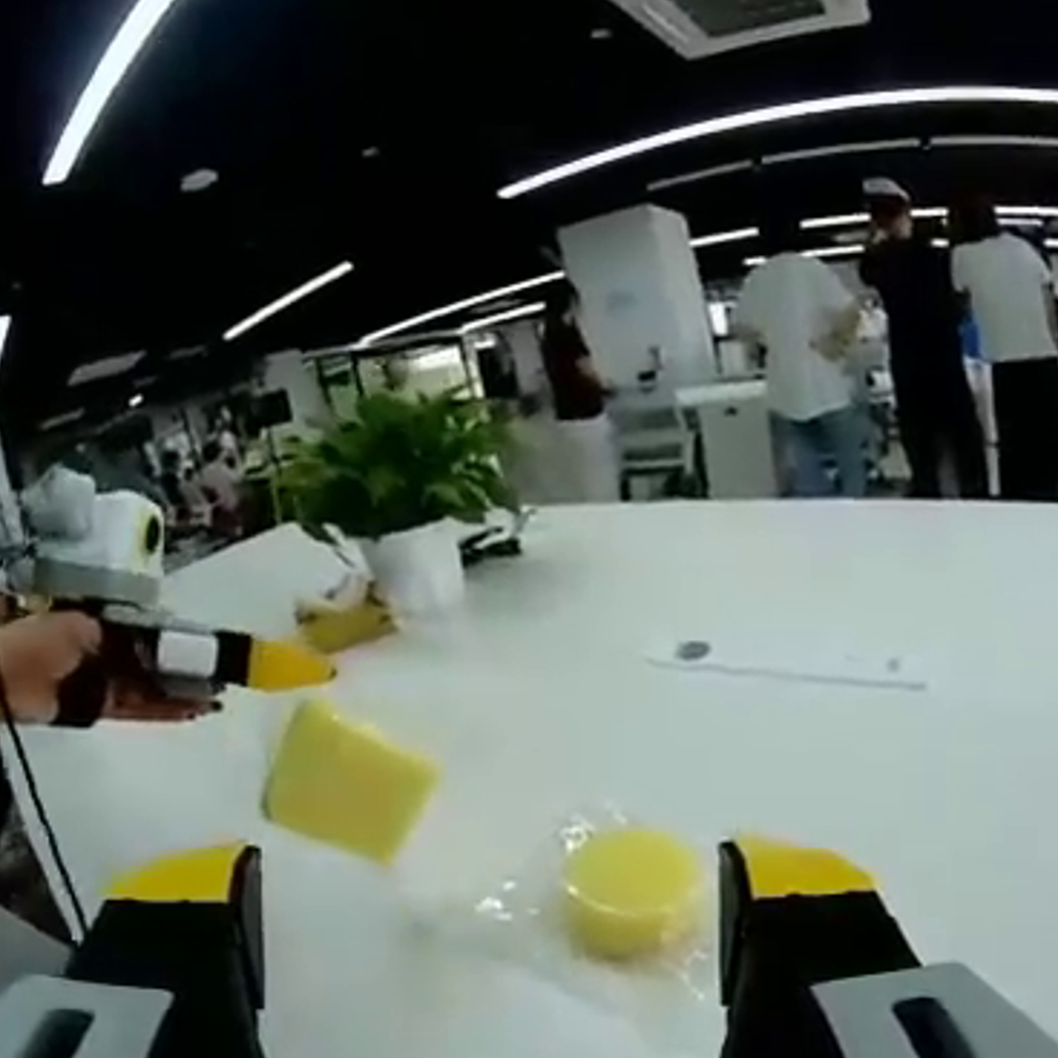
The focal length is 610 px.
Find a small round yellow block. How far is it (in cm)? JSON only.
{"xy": [631, 881], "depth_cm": 30.5}
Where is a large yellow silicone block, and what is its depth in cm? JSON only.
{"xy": [349, 789], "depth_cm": 31.8}
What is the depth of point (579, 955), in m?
0.30
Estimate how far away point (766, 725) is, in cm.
46.2
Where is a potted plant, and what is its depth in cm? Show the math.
Position in the image: (406, 467)
Opposite edges: (360, 539), (483, 406)
Span in the image = √((483 − 360)² + (539 − 406)²) = 181 px
Real span ≈ 26.9 cm
Distance = focal length × real span ÷ span in the image = 610 × 26.9 ÷ 181 = 90.7 cm
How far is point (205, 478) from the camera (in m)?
5.25
